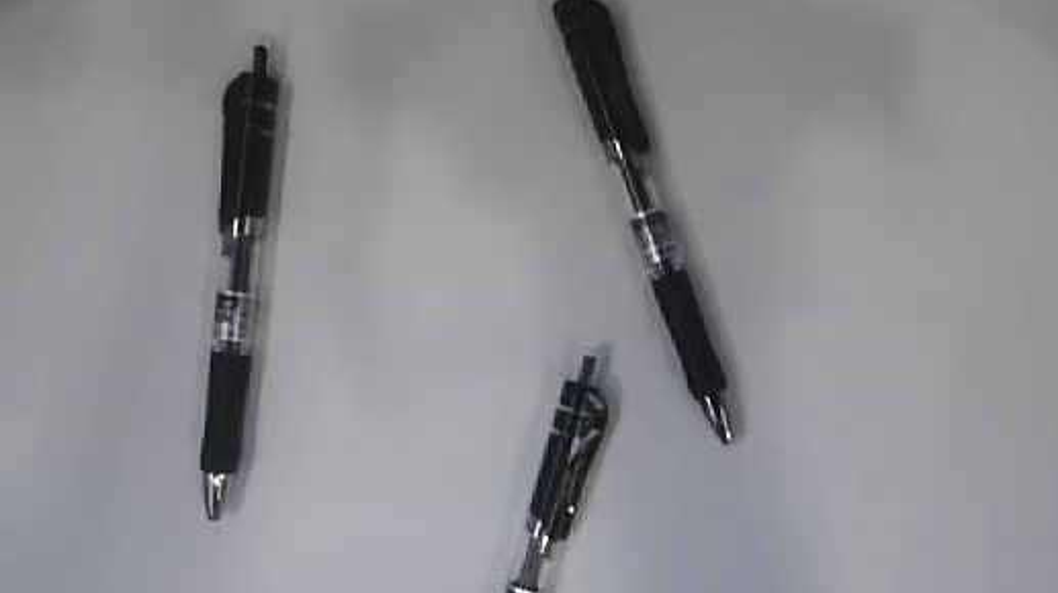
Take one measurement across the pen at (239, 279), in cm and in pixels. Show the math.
Physical span: about 14.2 cm
Opposite edges: (225, 502), (254, 49)
Span in pixels = sqrt((254 - 225)^2 + (502 - 49)^2) = 454 px
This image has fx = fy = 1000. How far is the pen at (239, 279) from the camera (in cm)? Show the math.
Distance from the camera = focal length * physical span / span in pixels = 1000 * 14.2 / 454 = 31.3 cm
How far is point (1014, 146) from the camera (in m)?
0.291
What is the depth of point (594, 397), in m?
0.307
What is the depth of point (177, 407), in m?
0.329
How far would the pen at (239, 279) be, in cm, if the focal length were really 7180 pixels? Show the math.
Distance from the camera = focal length * physical span / span in pixels = 7180 * 14.2 / 454 = 224.6 cm
